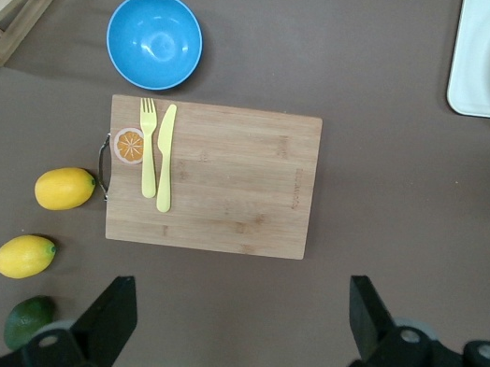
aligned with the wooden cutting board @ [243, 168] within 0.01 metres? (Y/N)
N

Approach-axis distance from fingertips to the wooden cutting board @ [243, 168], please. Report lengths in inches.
16.2

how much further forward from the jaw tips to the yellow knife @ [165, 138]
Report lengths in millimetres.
405

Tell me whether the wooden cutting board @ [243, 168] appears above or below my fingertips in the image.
above

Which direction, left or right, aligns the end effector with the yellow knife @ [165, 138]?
left

